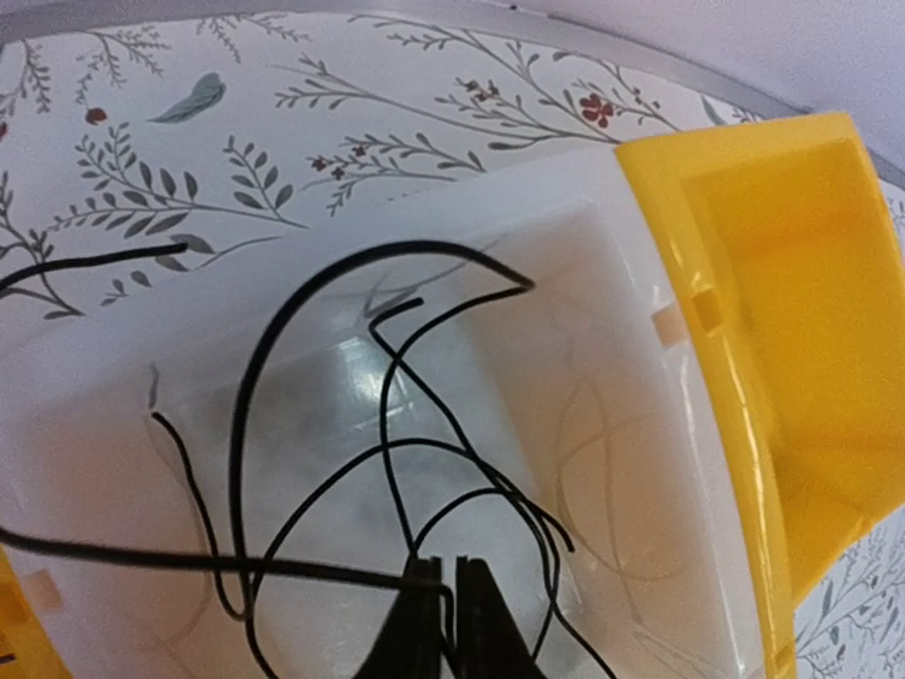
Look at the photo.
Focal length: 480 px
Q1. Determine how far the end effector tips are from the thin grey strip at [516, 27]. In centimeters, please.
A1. 21.6 cm

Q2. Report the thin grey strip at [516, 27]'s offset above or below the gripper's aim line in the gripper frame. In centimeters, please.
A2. up 13.2 cm

